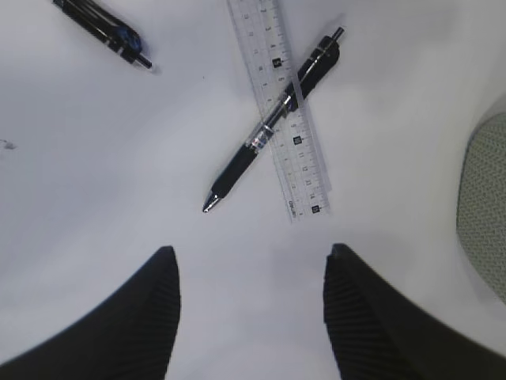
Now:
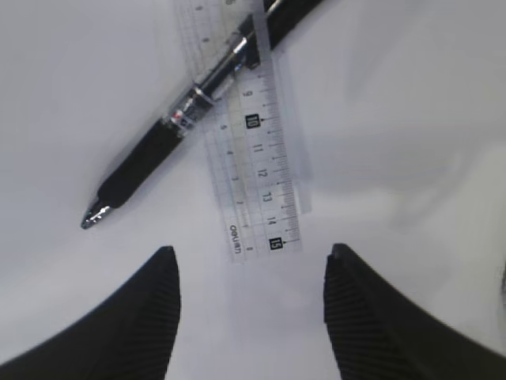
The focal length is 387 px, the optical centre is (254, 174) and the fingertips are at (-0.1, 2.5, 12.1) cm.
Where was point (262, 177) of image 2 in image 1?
[304, 171]
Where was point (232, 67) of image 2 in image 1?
[283, 112]
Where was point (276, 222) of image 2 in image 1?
[314, 196]
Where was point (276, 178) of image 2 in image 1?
[312, 170]
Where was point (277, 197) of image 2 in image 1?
[314, 182]
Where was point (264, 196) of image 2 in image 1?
[306, 182]
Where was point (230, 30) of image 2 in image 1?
[281, 92]
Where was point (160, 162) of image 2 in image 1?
[246, 168]
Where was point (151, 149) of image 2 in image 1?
[242, 161]
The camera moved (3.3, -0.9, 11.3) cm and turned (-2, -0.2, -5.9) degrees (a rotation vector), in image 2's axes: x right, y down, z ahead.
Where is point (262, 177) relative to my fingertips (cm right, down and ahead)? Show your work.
Match in image 1: (304, 171)
Lens distortion: small
With the camera's turn undone = (304, 171) rotated by (2, 0.2, 5.9) degrees = (306, 163)
Disparity in x = 306 - 262 = 44 px
Pixels from centre = 306 - 254 = 52 px
Depth = (focal length · move right - pixels from centre · move ahead) / disparity = (387 · 3.3 - 52 · 11.3) / 44 = (1277.1 - 587.6) / 44 = 689.5 / 44 = 15.7 cm
Right of the camera = (x - centre x) · depth / focal length = (262 - 254) · 15.7 / 387 = 0.3 cm
Down from the camera = (y - centre y) · depth / focal length = (177 - 174) · 15.7 / 387 = 0.1 cm
From the fingertips = (right, down, depth) - fingertips = (0.3, 0.1, 15.7) - (-0.1, 2.5, 12.1) = (0.4, -2.4, 3.6) cm
Between the fingers? no
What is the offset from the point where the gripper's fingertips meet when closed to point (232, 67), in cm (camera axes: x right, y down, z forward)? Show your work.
Match in image 1: (283, 112)
Lens distortion: small
With the camera's turn undone = (283, 112) rotated by (2, 0.2, 5.9) degrees = (291, 101)
Disparity in x = 291 - 232 = 59 px
Pixels from centre = 291 - 254 = 37 px
Depth = (focal length · move right - pixels from centre · move ahead) / disparity = (387 · 3.3 - 37 · 11.3) / 59 = (1277.1 - 418.1) / 59 = 859 / 59 = 14.6 cm
Right of the camera = (x - centre x) · depth / focal length = (232 - 254) · 14.6 / 387 = -0.8 cm
Down from the camera = (y - centre y) · depth / focal length = (67 - 174) · 14.6 / 387 = -4.0 cm
From the fingertips = (right, down, depth) - fingertips = (-0.8, -4.0, 14.6) - (-0.1, 2.5, 12.1) = (-0.7, -6.5, 2.5) cm
Between the fingers? no
